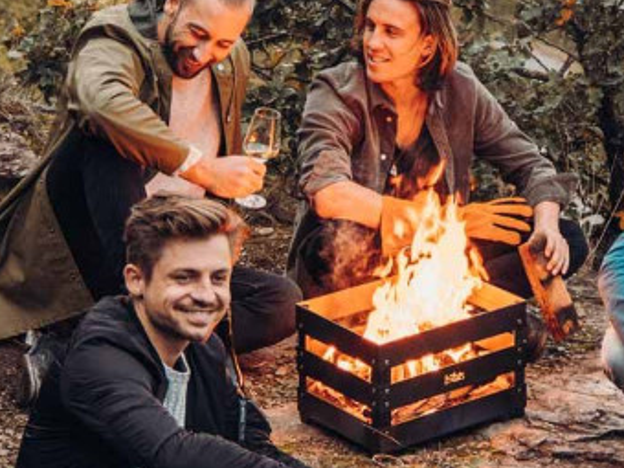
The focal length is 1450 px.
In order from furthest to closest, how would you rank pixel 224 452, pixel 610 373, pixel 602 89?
1. pixel 602 89
2. pixel 610 373
3. pixel 224 452

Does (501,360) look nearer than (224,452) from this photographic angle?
No

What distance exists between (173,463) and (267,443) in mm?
676

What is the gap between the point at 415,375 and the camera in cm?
511

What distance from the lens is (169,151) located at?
17.3ft

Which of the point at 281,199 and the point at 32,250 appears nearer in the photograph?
the point at 32,250

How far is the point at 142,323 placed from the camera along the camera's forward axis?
4039mm

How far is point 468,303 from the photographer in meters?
5.72

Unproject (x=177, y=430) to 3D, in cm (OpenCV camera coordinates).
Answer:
(-35, 51, 379)

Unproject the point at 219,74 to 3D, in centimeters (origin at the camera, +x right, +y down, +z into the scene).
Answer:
(-37, -64, 588)

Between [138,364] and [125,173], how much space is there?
1681mm

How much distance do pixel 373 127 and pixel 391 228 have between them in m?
0.50

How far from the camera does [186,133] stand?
5941mm

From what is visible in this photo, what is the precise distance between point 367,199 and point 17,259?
1.41 m

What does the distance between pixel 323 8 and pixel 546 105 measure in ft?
4.69

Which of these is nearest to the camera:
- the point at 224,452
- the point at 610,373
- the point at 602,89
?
the point at 224,452

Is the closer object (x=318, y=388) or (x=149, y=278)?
(x=149, y=278)

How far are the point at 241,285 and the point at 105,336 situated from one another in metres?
2.06

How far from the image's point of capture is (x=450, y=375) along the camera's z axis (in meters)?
5.21

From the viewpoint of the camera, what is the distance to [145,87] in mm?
5639

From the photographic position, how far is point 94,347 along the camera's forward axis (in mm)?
3875

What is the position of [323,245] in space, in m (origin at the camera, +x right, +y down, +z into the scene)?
(0.05, 0.05, 6.05)

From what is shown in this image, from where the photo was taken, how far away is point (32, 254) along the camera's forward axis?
577 cm
